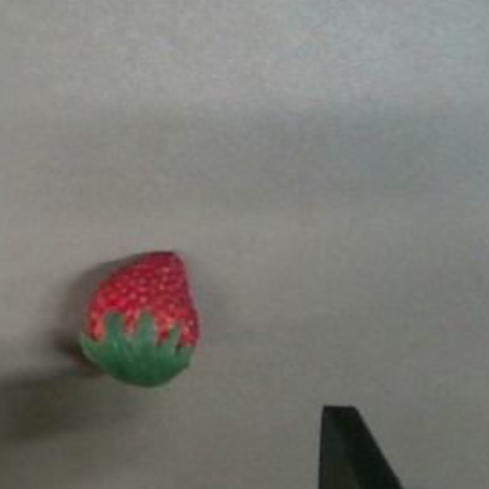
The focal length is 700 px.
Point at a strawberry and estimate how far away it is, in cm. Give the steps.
Pixel: (141, 335)
Opposite edges: (123, 268), (152, 385)
Apparent size = sqrt((152 - 123)^2 + (385 - 268)^2) = 121 px
True size ≈ 3.1 cm
Depth = focal length * true size / apparent size = 700 * 3.1 / 121 = 17.9 cm
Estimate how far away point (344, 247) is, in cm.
22.0
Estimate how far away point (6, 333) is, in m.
0.194
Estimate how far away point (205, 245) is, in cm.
20.8
